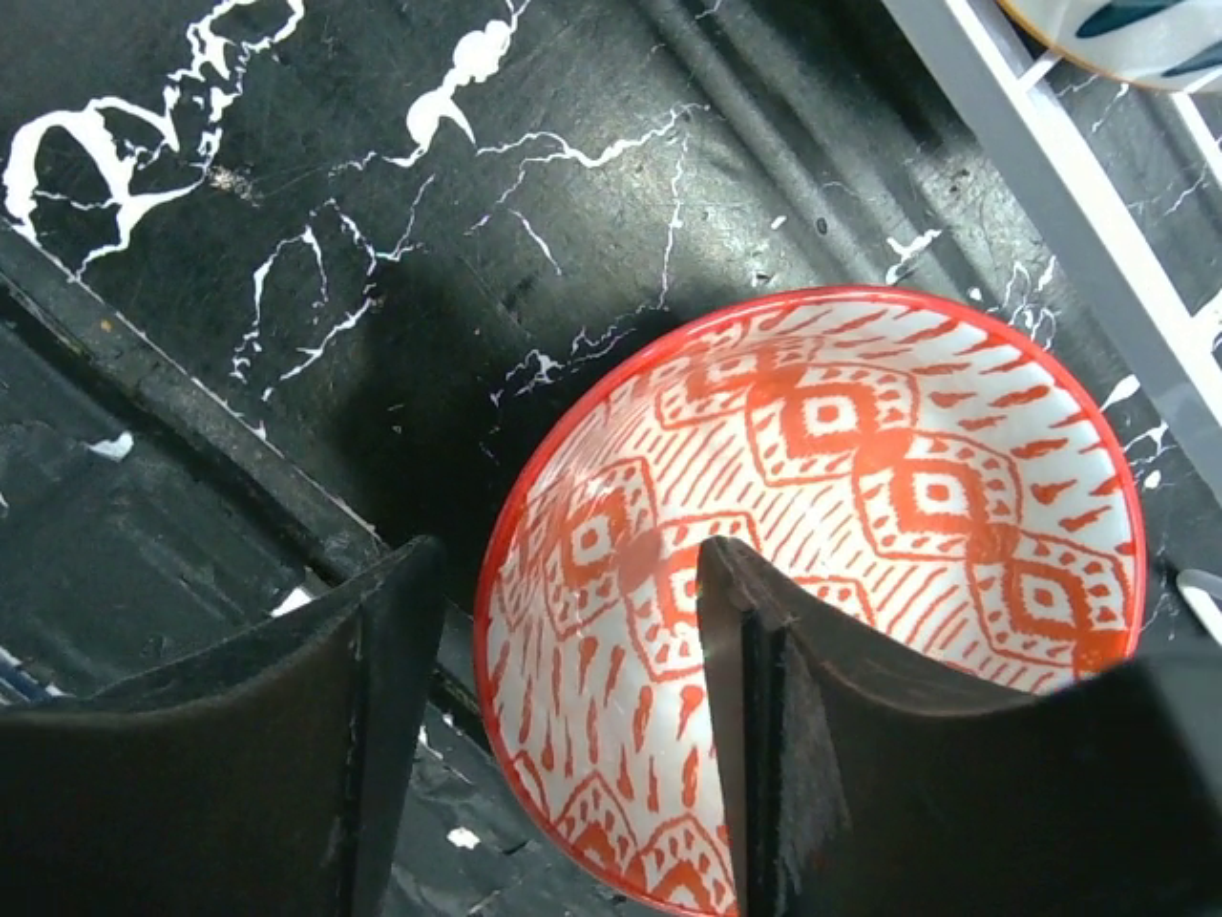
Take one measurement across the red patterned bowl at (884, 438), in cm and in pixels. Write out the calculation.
True span ≈ 11.0 cm
Edge pixels: (496, 755), (1072, 380)
Apparent span = √((1072 − 496)² + (755 − 380)²) = 687 px
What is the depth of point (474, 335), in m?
0.163
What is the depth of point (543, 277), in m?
0.161
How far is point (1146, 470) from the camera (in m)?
0.190
